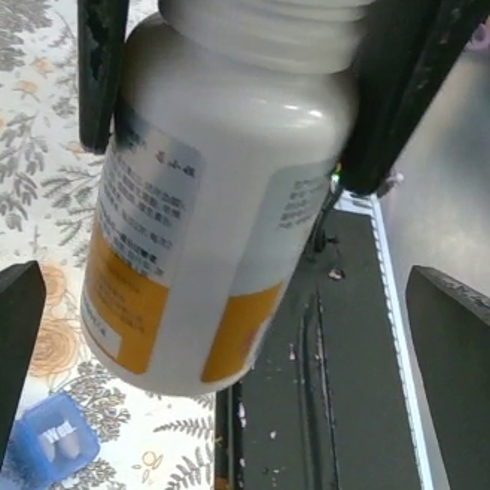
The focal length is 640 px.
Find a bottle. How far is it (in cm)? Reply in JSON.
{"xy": [234, 115], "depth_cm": 11.2}
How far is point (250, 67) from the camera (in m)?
0.11
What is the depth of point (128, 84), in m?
0.12
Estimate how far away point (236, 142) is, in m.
0.11
